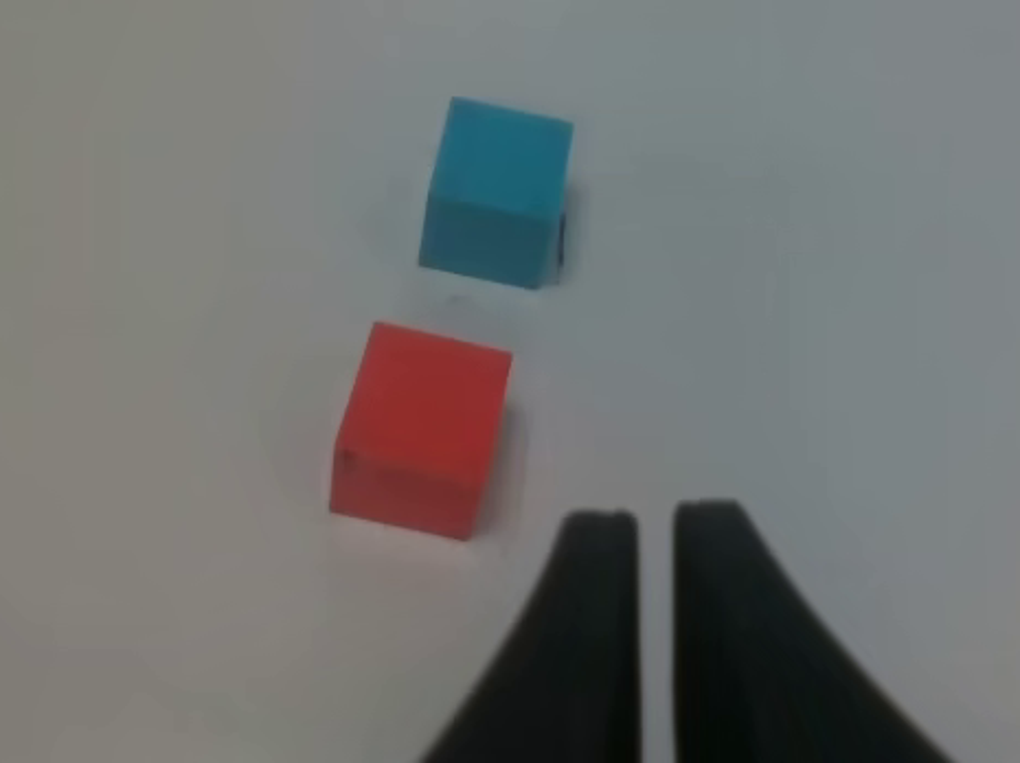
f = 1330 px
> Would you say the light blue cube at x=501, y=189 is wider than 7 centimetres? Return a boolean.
False
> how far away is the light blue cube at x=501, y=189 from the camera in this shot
About 41.0 centimetres.
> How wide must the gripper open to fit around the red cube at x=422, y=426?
About 4.1 centimetres.
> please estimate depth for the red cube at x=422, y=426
About 35.5 centimetres.
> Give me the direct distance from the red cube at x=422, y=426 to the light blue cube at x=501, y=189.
About 8.7 centimetres.
